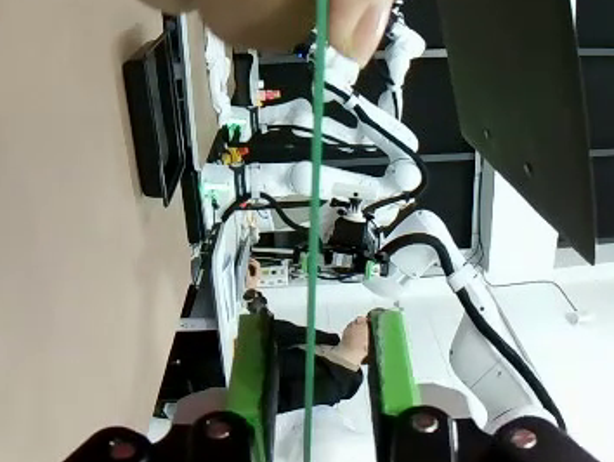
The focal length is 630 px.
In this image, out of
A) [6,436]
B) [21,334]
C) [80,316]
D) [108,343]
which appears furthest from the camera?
[108,343]

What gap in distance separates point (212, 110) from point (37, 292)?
5.719ft

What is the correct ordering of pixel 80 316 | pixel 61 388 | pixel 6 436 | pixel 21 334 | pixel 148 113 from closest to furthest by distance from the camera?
1. pixel 6 436
2. pixel 21 334
3. pixel 61 388
4. pixel 80 316
5. pixel 148 113

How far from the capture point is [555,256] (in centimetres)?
530.8

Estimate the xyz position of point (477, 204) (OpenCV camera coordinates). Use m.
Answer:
(1.467, -0.220, 5.267)

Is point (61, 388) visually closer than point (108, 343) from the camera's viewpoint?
Yes

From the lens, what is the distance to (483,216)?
17.184 feet

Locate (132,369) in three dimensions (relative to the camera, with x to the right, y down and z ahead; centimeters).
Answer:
(-18.4, 14.7, 63.8)

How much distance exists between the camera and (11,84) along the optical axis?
37.6cm

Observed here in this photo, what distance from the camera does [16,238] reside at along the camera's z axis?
1.259ft

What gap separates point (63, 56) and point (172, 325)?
46.9cm

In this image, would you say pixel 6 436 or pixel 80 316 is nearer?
pixel 6 436

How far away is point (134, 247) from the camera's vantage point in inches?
26.64

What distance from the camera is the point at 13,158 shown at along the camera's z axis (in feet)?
1.242

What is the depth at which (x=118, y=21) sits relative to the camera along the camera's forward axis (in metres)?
0.619

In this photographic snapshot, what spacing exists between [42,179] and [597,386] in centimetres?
427.9

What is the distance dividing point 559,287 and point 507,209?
0.833 metres

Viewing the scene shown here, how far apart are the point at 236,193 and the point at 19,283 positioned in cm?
164.4

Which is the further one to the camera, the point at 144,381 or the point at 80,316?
the point at 144,381

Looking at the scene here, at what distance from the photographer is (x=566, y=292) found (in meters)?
4.995

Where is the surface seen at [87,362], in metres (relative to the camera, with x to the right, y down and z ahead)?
(-0.186, 0.113, 0.507)

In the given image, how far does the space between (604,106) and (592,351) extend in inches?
82.15

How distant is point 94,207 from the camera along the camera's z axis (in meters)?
0.550
